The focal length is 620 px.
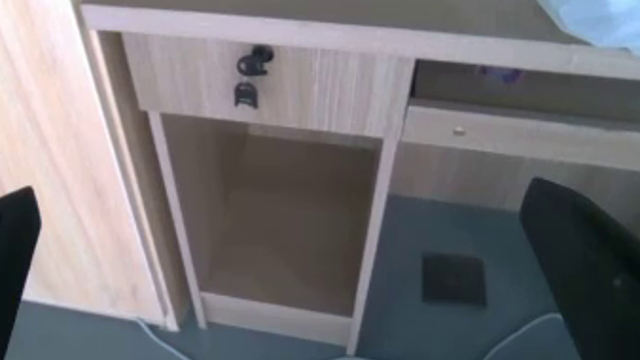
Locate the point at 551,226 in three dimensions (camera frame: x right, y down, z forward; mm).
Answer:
(46, 10, 134)

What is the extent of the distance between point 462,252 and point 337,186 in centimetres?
26.2

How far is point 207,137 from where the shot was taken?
2.756ft

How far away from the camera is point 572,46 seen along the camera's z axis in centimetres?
52.1

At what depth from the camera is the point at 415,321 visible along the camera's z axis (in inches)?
41.60

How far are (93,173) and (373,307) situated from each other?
564 millimetres

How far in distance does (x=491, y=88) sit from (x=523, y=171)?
1.875 ft

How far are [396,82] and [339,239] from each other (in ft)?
1.555

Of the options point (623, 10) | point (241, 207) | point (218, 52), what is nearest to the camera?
point (623, 10)

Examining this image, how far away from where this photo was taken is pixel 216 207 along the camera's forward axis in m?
0.946

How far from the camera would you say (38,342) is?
3.135 feet

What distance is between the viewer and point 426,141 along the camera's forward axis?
0.626 meters

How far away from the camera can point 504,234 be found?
1194 millimetres

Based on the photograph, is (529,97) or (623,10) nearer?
(623,10)

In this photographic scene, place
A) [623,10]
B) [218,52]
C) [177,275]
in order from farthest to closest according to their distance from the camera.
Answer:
[177,275] → [218,52] → [623,10]

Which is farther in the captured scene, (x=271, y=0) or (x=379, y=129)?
(x=379, y=129)

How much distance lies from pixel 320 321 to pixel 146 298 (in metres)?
0.268

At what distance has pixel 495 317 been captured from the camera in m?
1.076

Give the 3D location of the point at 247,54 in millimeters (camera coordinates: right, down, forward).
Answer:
(-68, -111, 561)

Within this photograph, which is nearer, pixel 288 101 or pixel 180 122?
pixel 288 101

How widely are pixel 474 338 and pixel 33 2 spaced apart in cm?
83.3

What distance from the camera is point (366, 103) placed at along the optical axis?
1.966 feet

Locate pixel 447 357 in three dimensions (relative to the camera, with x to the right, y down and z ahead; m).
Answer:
(0.200, 0.287, 1.020)
